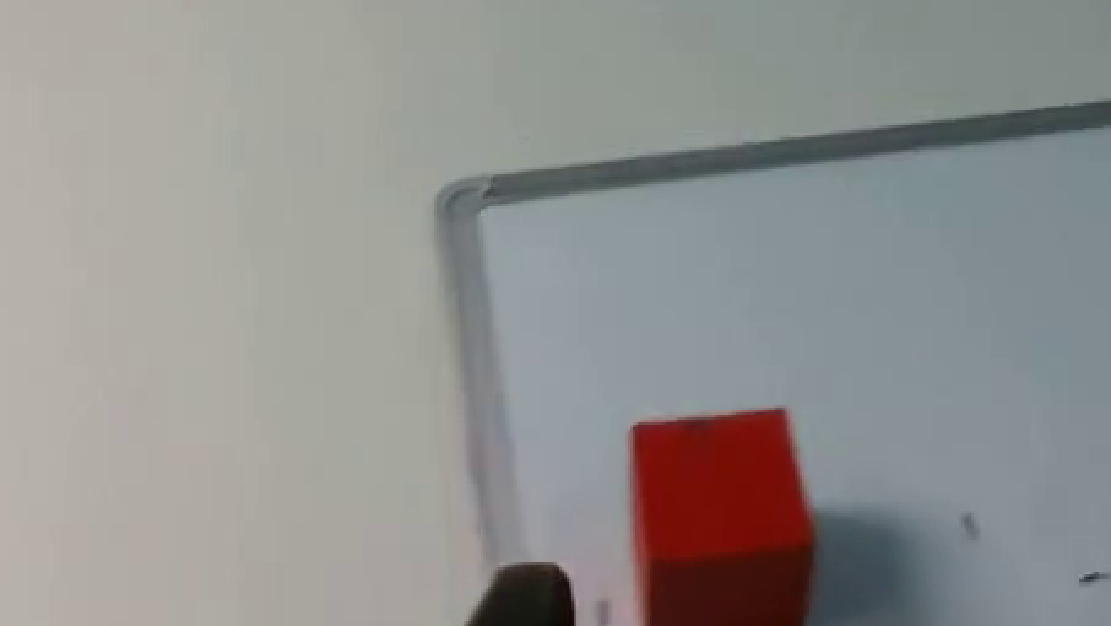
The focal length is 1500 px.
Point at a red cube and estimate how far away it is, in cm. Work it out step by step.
Position in the image: (717, 526)
Edges: (634, 540), (812, 523)
Apparent size = √((812 - 634)² + (540 - 523)²) = 179 px
Actual size ≈ 5.2 cm
Depth = focal length × actual size / apparent size = 1500 × 5.2 / 179 = 43.6 cm
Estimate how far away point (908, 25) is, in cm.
70.8
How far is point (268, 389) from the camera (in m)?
0.541
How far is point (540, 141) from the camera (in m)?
0.644
